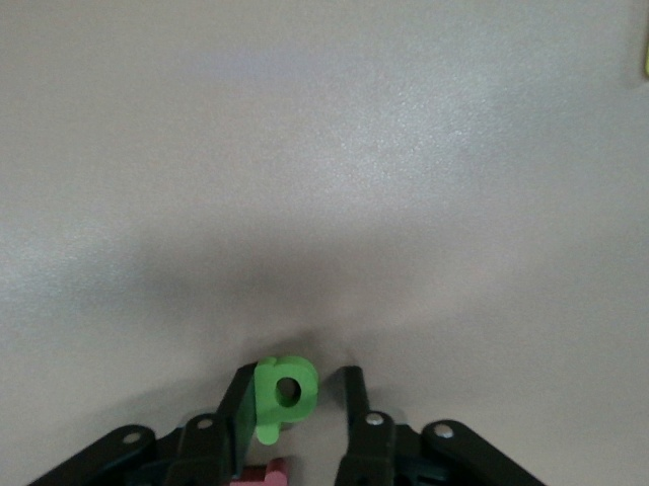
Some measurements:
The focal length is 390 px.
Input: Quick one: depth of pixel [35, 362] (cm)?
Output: It's 15.4 cm away.
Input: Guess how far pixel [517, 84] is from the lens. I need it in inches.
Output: Pixel [517, 84] sits about 5.7 in away.
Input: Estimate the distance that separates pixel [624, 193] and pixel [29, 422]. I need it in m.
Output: Straight line: 0.250 m.
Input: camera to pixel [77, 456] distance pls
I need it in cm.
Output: Close to 10.0 cm.
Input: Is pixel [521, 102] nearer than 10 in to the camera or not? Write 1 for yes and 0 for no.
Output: 1
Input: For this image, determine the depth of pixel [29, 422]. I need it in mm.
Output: 156 mm, roughly.
